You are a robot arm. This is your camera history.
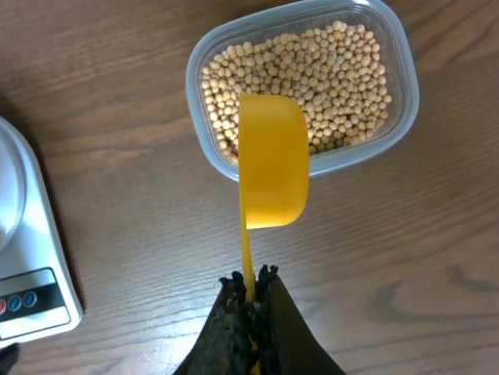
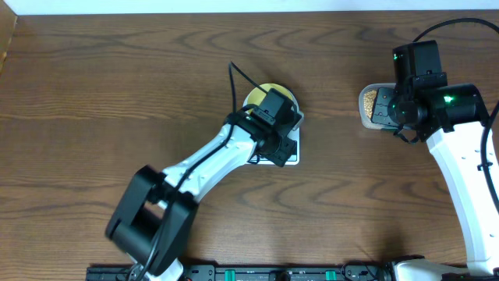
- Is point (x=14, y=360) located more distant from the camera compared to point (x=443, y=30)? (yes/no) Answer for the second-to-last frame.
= No
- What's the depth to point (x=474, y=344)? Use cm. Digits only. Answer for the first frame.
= 32.0
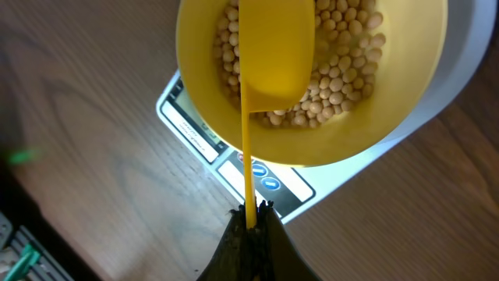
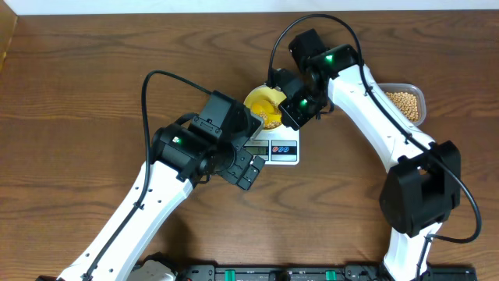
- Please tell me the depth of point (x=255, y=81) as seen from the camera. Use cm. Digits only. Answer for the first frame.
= 25.5
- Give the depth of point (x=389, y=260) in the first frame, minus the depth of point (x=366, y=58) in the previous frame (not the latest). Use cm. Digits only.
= 16.5
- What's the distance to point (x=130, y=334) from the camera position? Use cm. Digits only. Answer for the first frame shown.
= 31.3
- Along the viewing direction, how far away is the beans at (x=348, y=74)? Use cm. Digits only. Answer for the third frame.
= 15.1
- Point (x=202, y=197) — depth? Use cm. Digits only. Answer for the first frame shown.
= 31.0
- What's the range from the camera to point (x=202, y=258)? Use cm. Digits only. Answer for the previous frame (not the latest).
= 26.8
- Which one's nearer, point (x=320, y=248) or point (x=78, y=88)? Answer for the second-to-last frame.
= point (x=320, y=248)
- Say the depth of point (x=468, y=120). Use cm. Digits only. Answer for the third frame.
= 16.9
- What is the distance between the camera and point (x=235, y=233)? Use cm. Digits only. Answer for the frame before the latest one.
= 7.8
